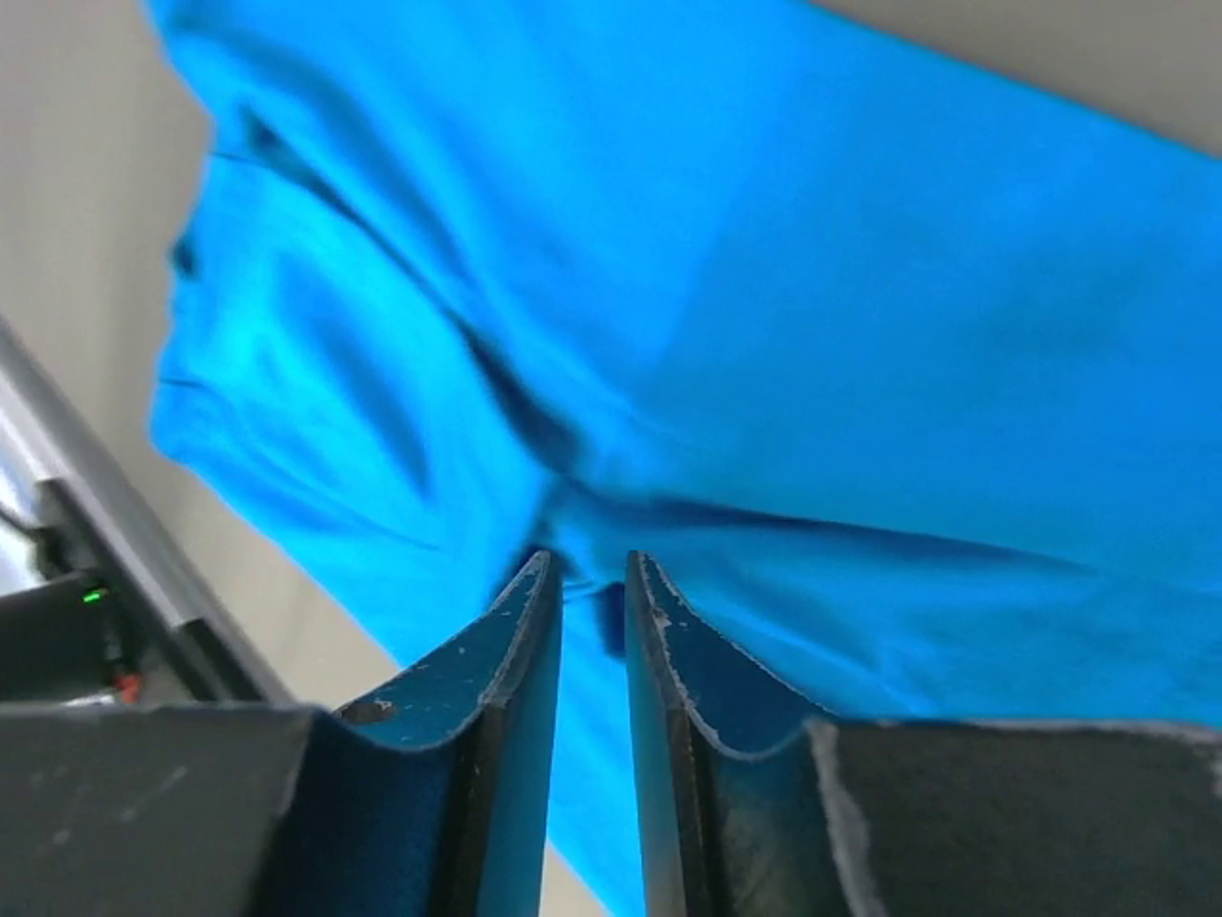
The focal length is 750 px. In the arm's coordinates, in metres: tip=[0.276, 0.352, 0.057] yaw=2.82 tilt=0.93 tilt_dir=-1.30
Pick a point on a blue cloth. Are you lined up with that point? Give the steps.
Blue cloth: at (760, 295)
Going straight down, the gripper lands at: (678, 534)
Gap right in the image ≈ 0.020 m
Gap up in the image ≈ 0.054 m
Image right, in the arm's axes = (cos(yaw), sin(yaw)) = (cos(2.82), sin(2.82)) = (-0.949, 0.316)
Image up, in the arm's axes = (-sin(yaw), cos(yaw)) = (-0.316, -0.949)
Move = gap right · image right + gap up · image up = 0.020 · (-0.949, 0.316) + 0.054 · (-0.316, -0.949) = (-0.036, -0.045) m
Goal = tip + move = (0.276, 0.352) + (-0.036, -0.045) = (0.240, 0.307) m
Distance to move = √((-0.036)² + (-0.045)²) = 0.058 m
Lined up (within 0.02 m)? 0.058 ≥ 0.02, so no
